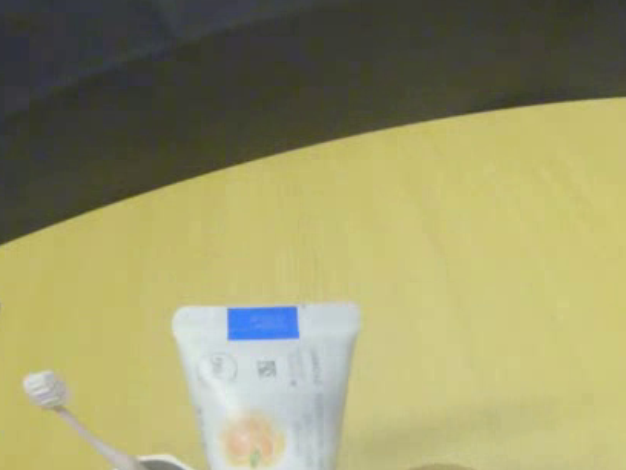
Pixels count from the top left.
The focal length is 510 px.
Q: Looking at this photo, what's the depth of pixel (393, 128)?
[A] 35.7 in
[B] 22.0 in
A: B
Q: Is pixel (477, 211) nearer than 8 in to the camera or not?
[A] Yes
[B] No
A: B
Q: Tell me which of pixel (494, 464) and pixel (118, 88) is more distant from the lens.
[A] pixel (494, 464)
[B] pixel (118, 88)
A: B
Q: Pixel (250, 28) is how far from the camera?
[A] 34.4 in
[B] 18.2 in
A: B
Q: From the camera, how far is pixel (51, 115)?
[A] 20.1 in
[B] 11.9 in
A: A
Q: Pixel (393, 128) to pixel (494, 464), how far?
[A] 9.4 in
[B] 16.3 in
A: B
Q: Determine whether pixel (517, 306) is positioned at a distance of less than 7.6 in from the camera.
[A] Yes
[B] No
A: B
